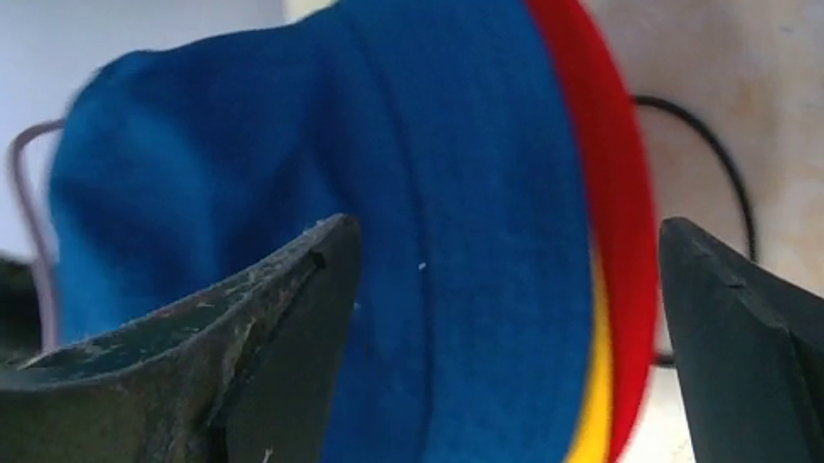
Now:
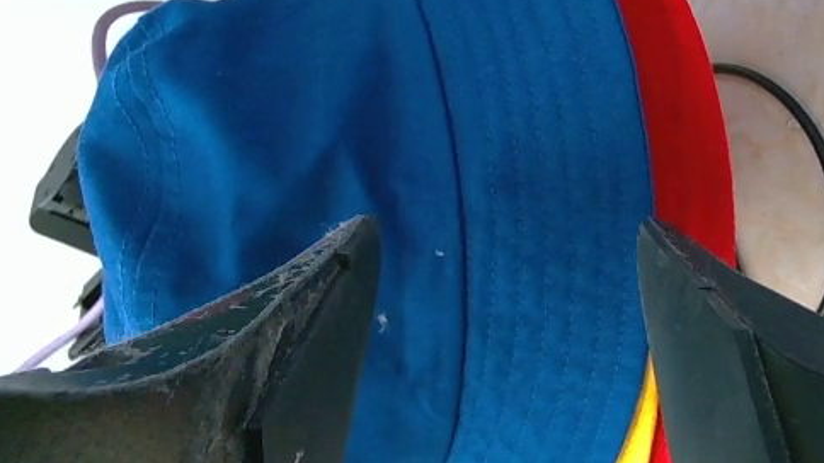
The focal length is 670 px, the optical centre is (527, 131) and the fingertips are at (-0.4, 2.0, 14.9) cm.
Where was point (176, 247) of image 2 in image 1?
[151, 252]
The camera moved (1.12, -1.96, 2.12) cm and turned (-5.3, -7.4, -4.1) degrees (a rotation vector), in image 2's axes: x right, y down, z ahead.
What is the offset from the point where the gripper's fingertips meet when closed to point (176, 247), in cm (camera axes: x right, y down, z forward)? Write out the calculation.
Match in image 1: (151, 252)
Lens distortion: small
Corrected for the turn = (151, 252) rotated by (5.3, 7.4, 4.1) degrees = (256, 161)
Parallax in y = 161 - 247 = -86 px
Pixels from centre = 161 - 131 = 30 px
Depth = (focal length * move down - pixels from centre * move ahead) / parallax = (670 * (-1.96) - 30 * 2.12) / (-86) = (-1313.2 - 63.6) / (-86) = -1376.8 / (-86) = 16.0 cm
Right of the camera = (x - centre x) * depth / focal length = (176 - 527) * 16.0 / 670 = -8.4 cm
Down from the camera = (y - centre y) * depth / focal length = (247 - 131) * 16.0 / 670 = 2.8 cm
From the fingertips = (right, down, depth) - fingertips = (-8.4, 2.8, 16.0) - (-0.4, 2.0, 14.9) = (-8.0, 0.8, 1.1) cm
Would the fingertips close on that exact spot? no
